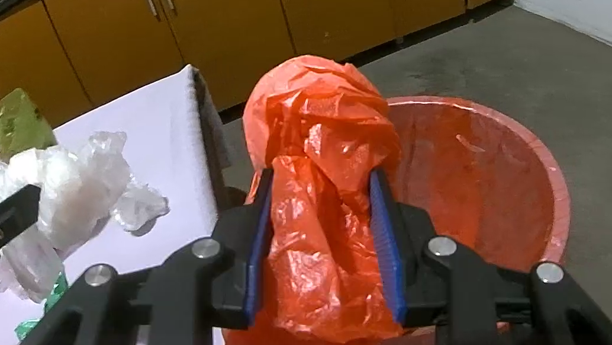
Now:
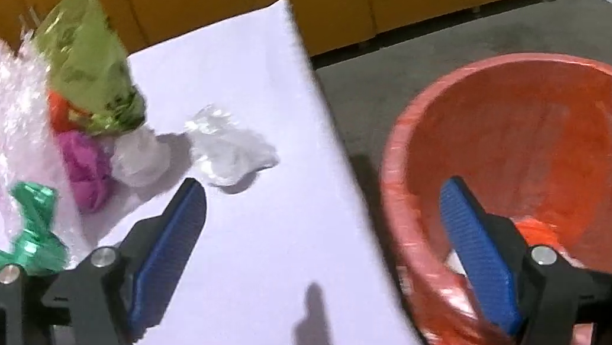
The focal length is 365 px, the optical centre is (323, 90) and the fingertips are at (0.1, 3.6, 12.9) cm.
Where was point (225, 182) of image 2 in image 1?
[132, 228]
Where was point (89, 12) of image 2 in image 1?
[22, 107]
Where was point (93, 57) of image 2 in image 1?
[29, 140]
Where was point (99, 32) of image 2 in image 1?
[31, 121]
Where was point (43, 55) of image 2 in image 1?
out of view
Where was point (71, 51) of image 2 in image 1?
[13, 137]
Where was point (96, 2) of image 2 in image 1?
[27, 99]
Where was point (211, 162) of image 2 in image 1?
[119, 213]
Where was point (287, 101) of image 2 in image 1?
[178, 161]
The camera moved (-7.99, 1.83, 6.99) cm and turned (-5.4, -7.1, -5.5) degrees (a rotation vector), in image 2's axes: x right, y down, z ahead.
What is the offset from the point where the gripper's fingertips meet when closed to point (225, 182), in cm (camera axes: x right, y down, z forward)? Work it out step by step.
Same point in image 1: (132, 228)
Lens distortion: too large to triangulate
Depth by eye ≈ 24.1 cm
Right of the camera ≈ -6.8 cm
Down from the camera ≈ 6.4 cm
From the fingertips = (right, down, depth) - fingertips = (-6.8, 6.4, 24.1) - (0.1, 3.6, 12.9) = (-6.9, 2.8, 11.2) cm
Is that point where the fingertips would close? no
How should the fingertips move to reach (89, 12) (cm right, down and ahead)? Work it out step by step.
Same point in image 1: (22, 107)
Lens distortion: too large to triangulate
Depth by eye ≈ 19.5 cm
Right of the camera ≈ -15.0 cm
Down from the camera ≈ -5.0 cm
From the fingertips = (right, down, depth) - fingertips = (-15.0, -5.0, 19.5) - (0.1, 3.6, 12.9) = (-15.1, -8.6, 6.6) cm
Is that point where the fingertips would close? no
